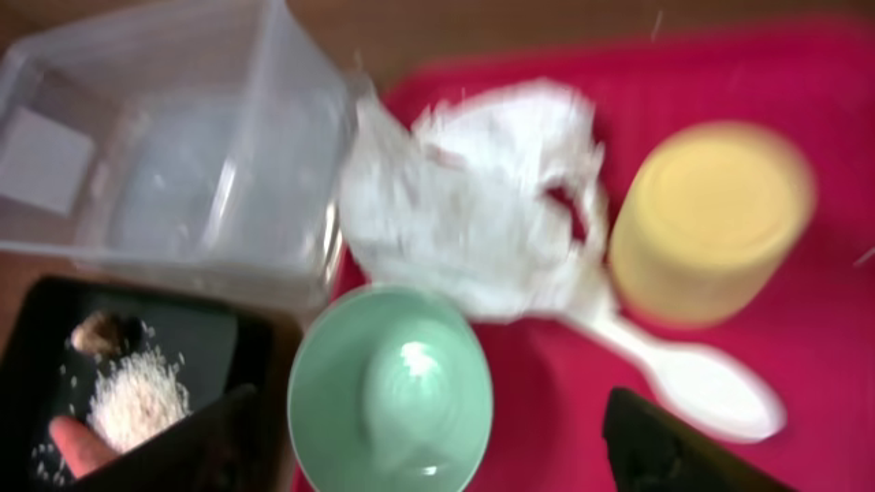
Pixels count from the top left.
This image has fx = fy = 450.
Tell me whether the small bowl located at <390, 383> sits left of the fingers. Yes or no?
Yes
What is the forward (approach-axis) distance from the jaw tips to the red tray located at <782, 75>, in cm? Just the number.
18.6
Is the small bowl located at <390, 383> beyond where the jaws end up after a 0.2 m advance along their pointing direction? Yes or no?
No
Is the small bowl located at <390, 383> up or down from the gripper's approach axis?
down
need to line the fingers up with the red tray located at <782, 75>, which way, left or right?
right
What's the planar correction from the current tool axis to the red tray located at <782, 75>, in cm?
right by 18.9 / up by 5.5
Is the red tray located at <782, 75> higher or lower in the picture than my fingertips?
Higher
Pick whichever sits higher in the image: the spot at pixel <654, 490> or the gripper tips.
The gripper tips
